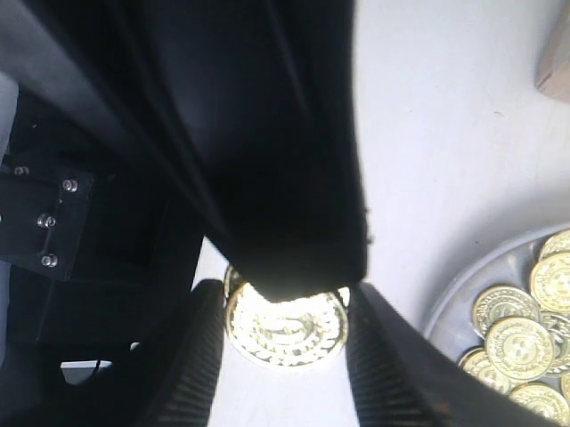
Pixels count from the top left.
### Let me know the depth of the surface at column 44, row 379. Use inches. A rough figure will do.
13

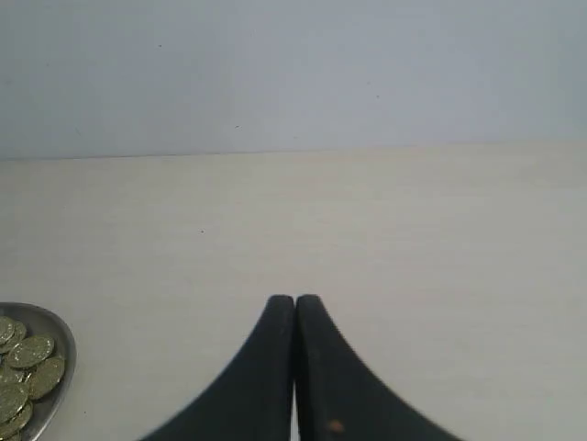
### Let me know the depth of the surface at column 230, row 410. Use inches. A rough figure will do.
3

